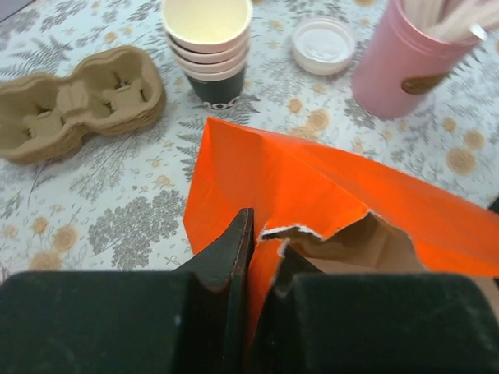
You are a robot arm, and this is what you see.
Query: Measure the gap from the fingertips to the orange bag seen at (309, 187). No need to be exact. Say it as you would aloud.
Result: Fifty-eight millimetres
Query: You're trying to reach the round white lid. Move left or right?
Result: Right
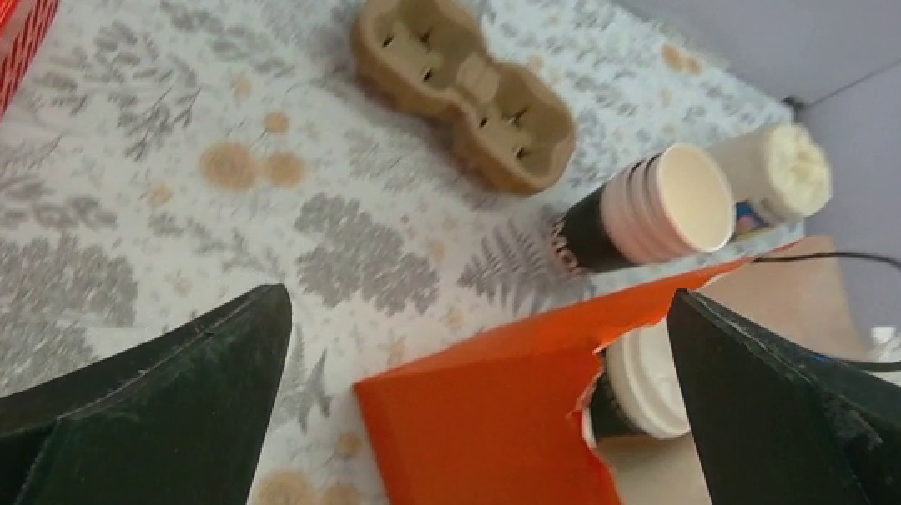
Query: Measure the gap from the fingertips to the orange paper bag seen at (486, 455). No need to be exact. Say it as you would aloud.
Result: Two hundred thirty millimetres
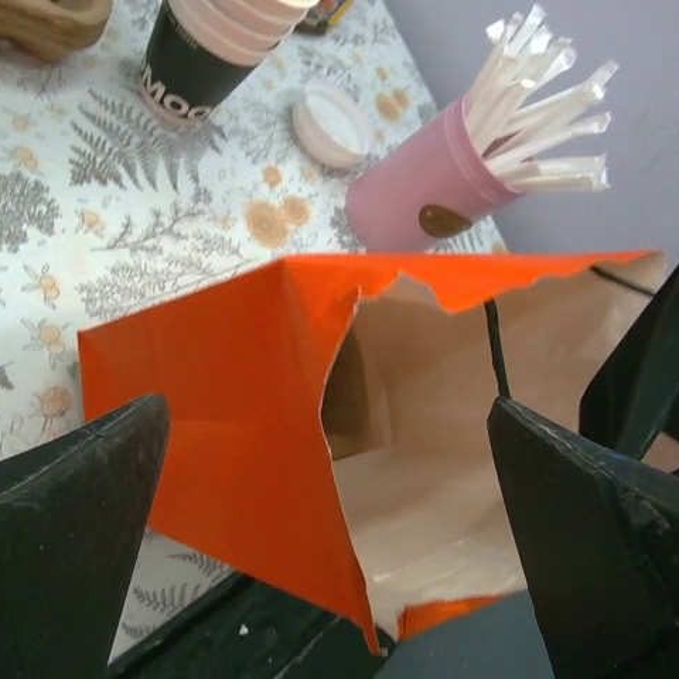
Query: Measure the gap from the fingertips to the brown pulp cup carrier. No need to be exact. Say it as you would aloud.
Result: Three hundred fifty-eight millimetres
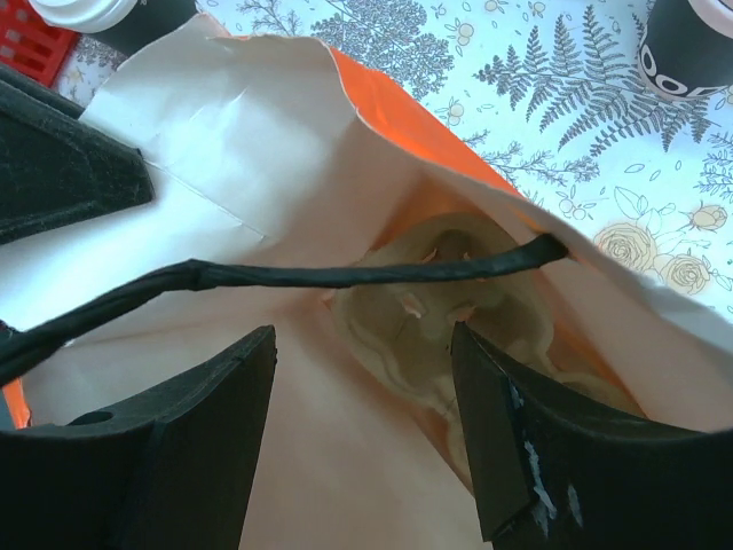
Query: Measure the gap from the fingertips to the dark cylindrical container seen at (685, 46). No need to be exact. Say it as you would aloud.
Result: Two hundred forty millimetres
